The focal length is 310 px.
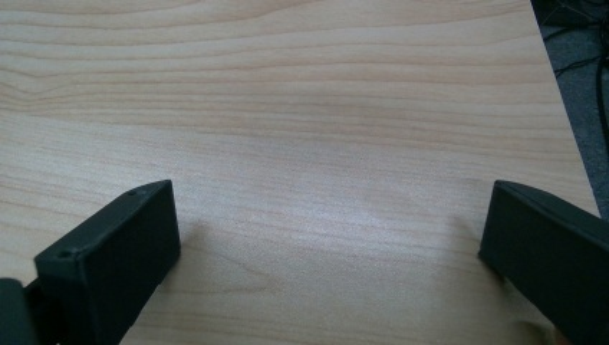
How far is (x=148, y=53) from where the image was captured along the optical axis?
0.134 metres

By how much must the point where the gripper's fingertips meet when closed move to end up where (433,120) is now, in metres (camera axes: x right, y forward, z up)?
(0.040, 0.006, 0.026)

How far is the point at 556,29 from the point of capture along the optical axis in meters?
1.152

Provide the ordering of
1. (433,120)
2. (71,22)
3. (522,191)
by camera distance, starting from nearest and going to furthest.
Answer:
(522,191) → (433,120) → (71,22)

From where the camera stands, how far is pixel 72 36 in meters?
0.139

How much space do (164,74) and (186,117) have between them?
2.5 cm

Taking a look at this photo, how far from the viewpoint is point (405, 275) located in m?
0.093

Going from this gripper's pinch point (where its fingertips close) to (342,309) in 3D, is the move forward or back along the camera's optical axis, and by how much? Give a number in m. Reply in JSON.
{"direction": "back", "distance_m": 0.023}

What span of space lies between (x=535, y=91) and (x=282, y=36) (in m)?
0.107

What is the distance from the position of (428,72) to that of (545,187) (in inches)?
2.38

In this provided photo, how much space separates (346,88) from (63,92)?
0.373ft

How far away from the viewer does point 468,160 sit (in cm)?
11.1

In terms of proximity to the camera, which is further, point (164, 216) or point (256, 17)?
point (256, 17)

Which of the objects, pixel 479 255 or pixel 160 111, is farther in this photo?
pixel 160 111

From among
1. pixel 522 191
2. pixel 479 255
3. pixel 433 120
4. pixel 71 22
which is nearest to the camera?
pixel 522 191

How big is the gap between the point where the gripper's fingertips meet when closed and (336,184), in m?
0.007

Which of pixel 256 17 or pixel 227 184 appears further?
pixel 256 17

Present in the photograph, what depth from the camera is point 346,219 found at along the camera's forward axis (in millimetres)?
101

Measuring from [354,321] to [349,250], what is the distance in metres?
0.020

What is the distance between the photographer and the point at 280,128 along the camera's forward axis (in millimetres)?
117

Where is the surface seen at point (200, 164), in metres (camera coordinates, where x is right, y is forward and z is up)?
(-0.036, 0.110, 0.003)

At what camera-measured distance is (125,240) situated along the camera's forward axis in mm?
63

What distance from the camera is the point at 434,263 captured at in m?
0.095

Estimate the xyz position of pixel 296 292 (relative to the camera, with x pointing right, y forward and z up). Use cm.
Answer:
(-0.2, 9.1, -3.5)

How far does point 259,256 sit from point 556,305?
73 mm

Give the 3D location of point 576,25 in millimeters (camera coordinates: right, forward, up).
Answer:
(1019, 1161, 549)

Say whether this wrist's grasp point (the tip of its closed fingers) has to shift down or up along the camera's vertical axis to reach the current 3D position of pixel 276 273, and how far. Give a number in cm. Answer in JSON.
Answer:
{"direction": "down", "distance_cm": 2.4}
